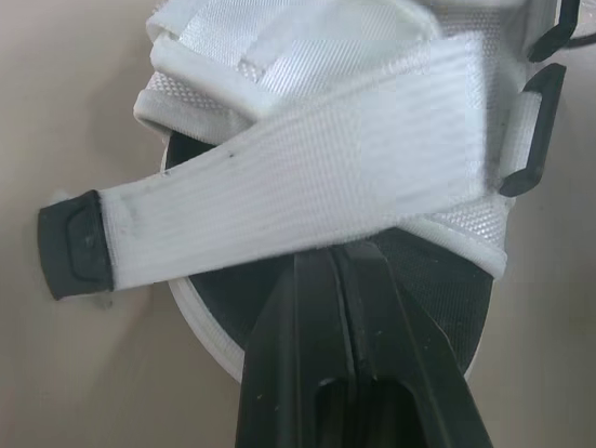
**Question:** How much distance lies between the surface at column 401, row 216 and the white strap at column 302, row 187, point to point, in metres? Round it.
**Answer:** Approximately 0.02 m

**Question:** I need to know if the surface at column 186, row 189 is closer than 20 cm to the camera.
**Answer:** Yes

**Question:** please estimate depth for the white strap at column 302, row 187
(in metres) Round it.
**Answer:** Approximately 0.09 m

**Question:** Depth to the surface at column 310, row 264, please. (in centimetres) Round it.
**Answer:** Approximately 7 cm

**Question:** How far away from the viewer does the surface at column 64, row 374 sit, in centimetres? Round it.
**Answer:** Approximately 10 cm

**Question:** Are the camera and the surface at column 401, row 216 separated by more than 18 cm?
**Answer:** No

